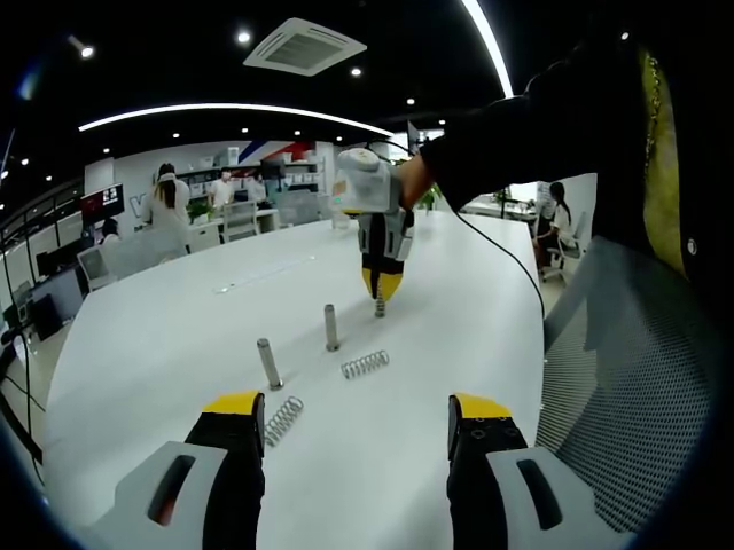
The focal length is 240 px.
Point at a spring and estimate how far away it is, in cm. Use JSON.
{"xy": [368, 363], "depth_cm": 26.1}
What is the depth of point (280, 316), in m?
0.368
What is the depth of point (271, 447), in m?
0.158
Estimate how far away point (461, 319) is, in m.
0.340
